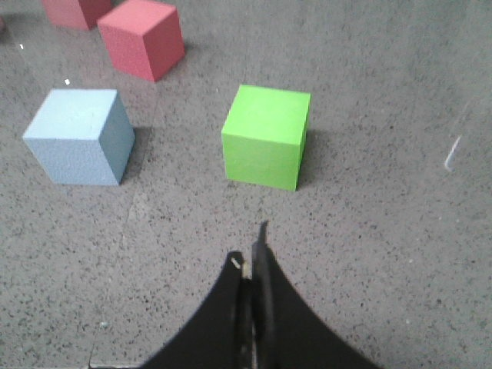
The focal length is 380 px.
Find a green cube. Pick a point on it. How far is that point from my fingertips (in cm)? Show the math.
Where the fingertips would meet: at (253, 279), depth ≈ 11.7 cm
Green cube: at (265, 127), depth ≈ 29.1 cm
Forward = object depth − fingertip depth = 29.1 − 11.7 = 17.4 cm
Right of the fingertips ≈ 1.4 cm
Down from the fingertips ≈ -6.9 cm
Total distance = √(forward² + right² + down²) = √(17.4² + 1.4² + (-6.9)²) = 18.8 cm
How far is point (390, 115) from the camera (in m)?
0.378
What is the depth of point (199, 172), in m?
0.341
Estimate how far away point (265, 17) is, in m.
0.508
